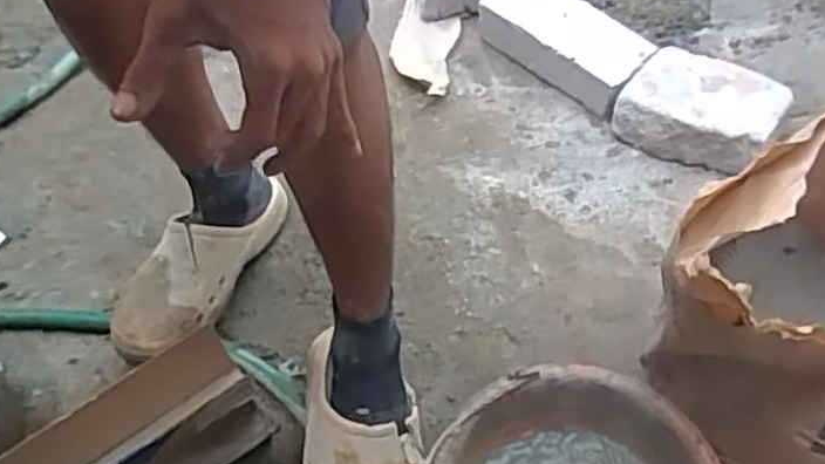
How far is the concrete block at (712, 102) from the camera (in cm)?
113.4
